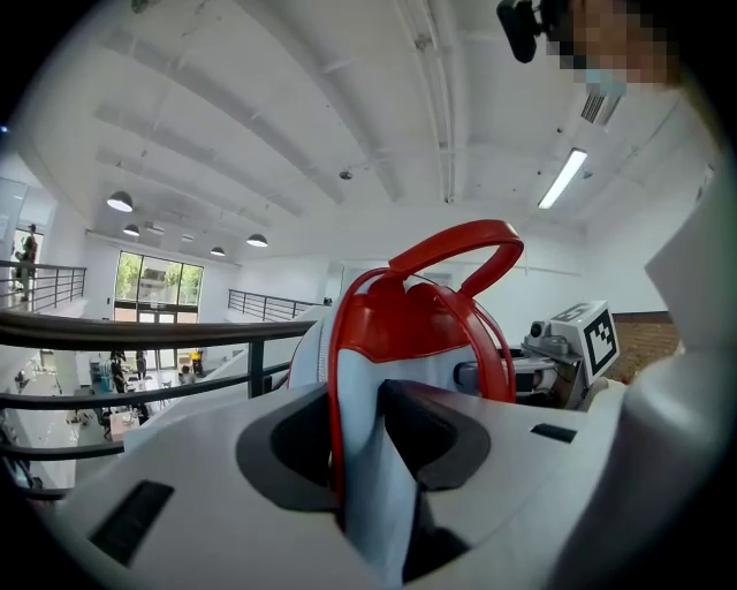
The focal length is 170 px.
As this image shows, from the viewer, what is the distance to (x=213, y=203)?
12.453 ft

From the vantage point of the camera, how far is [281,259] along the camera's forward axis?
588.6cm

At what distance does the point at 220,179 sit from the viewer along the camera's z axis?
3.164m

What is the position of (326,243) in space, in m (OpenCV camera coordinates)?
(-1.185, -1.553, 4.986)

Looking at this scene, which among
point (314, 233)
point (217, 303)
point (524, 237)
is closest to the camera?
point (524, 237)

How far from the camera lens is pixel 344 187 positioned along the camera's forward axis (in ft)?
13.002

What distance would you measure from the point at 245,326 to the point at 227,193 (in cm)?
561.4

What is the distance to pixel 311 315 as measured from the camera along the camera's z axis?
10.971 feet

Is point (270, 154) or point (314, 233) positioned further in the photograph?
point (314, 233)

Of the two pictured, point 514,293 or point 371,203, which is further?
point 371,203

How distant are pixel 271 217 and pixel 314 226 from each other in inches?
72.73

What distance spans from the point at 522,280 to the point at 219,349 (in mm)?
10388

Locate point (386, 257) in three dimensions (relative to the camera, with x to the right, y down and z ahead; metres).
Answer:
(0.497, -0.950, 4.230)

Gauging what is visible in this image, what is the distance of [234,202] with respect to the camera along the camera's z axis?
4.281 m

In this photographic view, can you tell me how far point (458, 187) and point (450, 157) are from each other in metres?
1.021

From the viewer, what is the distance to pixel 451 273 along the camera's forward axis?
18.642ft

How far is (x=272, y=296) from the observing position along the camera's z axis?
5.967 metres

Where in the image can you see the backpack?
(403, 327)
